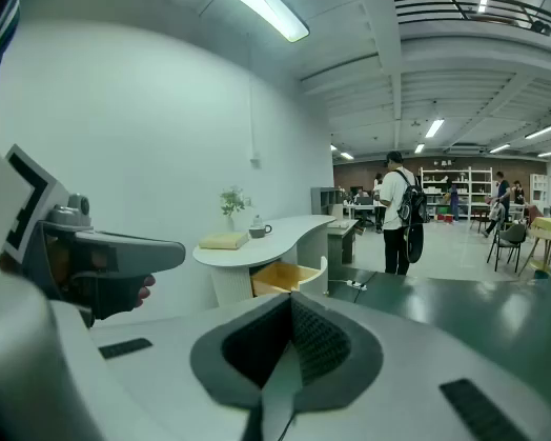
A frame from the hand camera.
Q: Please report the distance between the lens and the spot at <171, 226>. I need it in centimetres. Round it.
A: 86 centimetres
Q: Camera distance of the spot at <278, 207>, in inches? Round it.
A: 62 inches
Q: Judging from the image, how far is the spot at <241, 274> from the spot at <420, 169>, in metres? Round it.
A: 6.58 metres
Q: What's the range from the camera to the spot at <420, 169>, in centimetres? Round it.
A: 413 centimetres
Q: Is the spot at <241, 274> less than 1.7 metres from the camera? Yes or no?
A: yes
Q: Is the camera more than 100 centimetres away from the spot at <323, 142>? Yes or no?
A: yes
